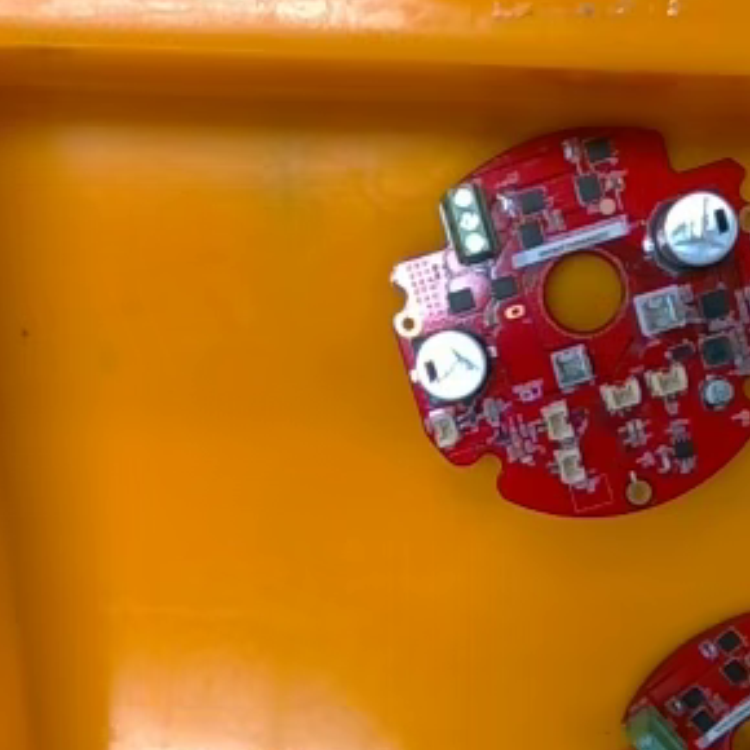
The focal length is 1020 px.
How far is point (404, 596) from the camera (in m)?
0.28
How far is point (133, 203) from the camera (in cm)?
24.4
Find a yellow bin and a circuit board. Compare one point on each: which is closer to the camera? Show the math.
Yellow bin: at (153, 554), depth ≈ 27.5 cm
Circuit board: at (702, 285), depth ≈ 23.7 cm
Depths: 23.7 < 27.5
Answer: circuit board
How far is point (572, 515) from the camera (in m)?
0.25
